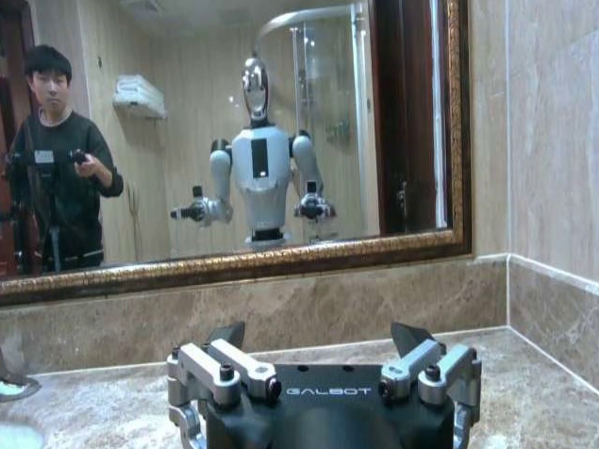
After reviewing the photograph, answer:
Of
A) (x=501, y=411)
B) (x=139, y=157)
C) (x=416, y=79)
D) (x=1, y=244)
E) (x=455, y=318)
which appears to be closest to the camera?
(x=501, y=411)

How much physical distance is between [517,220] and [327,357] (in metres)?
0.456

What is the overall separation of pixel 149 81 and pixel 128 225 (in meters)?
1.085

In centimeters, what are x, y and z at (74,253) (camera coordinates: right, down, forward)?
(-114.0, 11.0, 156.1)

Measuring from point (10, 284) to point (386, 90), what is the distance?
1628mm

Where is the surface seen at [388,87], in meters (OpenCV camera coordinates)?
(0.485, -0.560, 1.672)

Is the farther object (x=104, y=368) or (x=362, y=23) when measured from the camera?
(x=362, y=23)

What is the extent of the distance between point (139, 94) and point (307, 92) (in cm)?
145.9

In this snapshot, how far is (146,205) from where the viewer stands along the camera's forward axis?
8.667 feet

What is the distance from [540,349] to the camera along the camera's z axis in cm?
56.8

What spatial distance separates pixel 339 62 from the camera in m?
2.496

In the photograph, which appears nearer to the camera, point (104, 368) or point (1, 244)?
point (104, 368)

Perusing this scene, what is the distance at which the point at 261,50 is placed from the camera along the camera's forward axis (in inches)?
100.92

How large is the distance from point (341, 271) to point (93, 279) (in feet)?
1.838

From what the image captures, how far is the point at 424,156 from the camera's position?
53.04 inches

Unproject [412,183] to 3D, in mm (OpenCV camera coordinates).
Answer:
(566, -153, 1524)

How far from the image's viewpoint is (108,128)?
7.352 ft

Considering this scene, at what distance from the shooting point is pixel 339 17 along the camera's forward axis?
7.585 feet

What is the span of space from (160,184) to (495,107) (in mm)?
2820

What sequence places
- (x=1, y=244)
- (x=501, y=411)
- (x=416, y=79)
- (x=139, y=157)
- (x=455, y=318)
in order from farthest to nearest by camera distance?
(x=139, y=157) > (x=1, y=244) > (x=416, y=79) > (x=455, y=318) > (x=501, y=411)

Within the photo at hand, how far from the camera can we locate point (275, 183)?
57.08 inches

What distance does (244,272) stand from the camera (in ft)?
2.255
